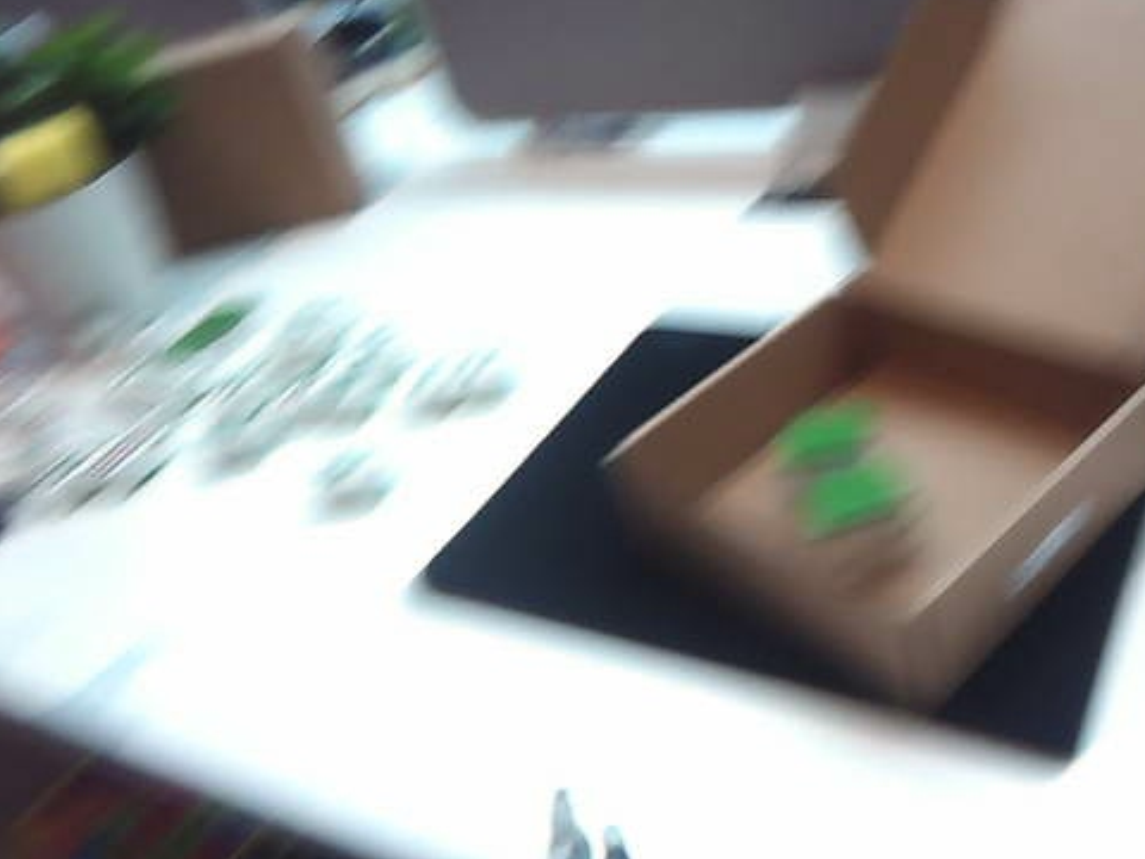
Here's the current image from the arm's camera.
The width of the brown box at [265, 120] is 18.4 cm.
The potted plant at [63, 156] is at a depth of 91.0 cm.
